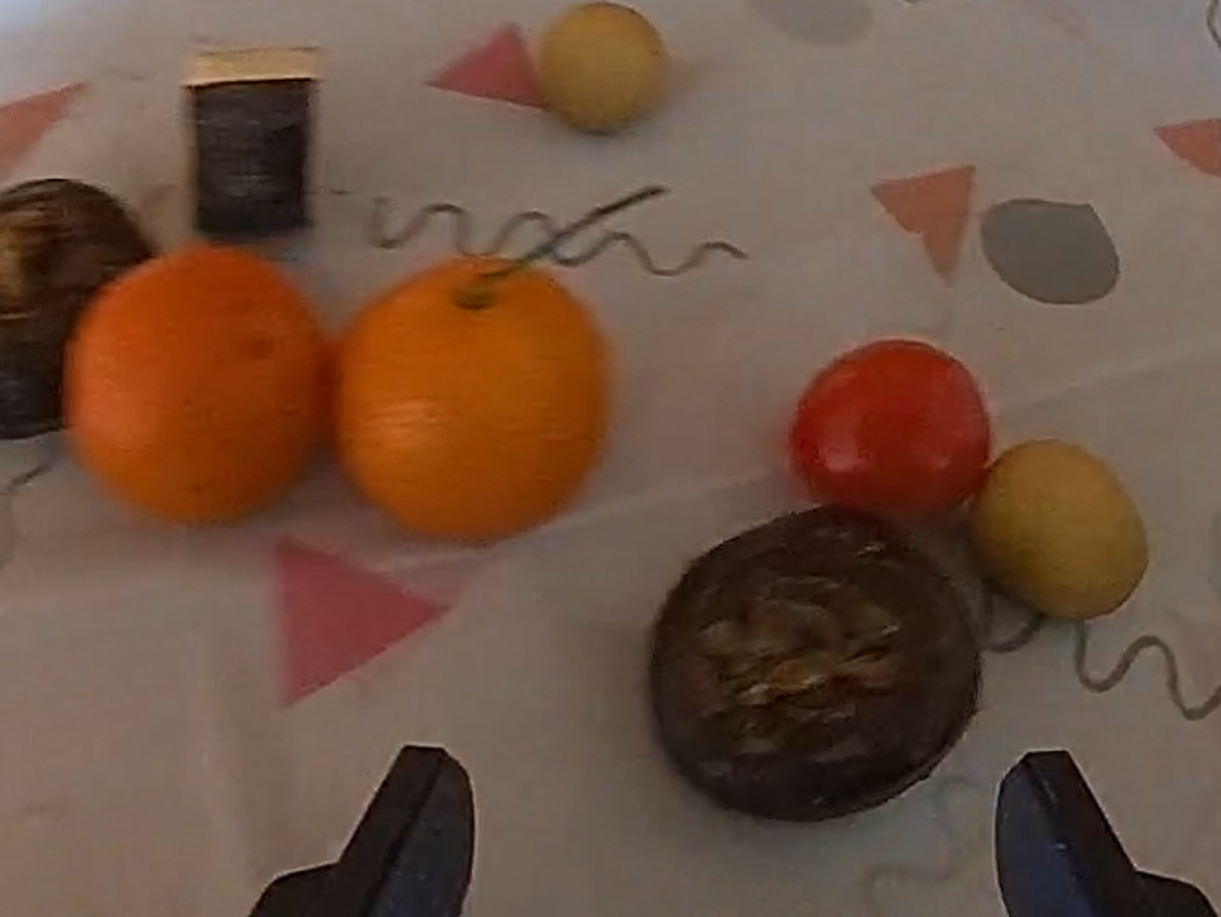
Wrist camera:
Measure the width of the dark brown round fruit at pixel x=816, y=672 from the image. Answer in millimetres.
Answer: 43 millimetres
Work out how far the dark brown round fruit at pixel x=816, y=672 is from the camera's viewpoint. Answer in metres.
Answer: 0.138 metres
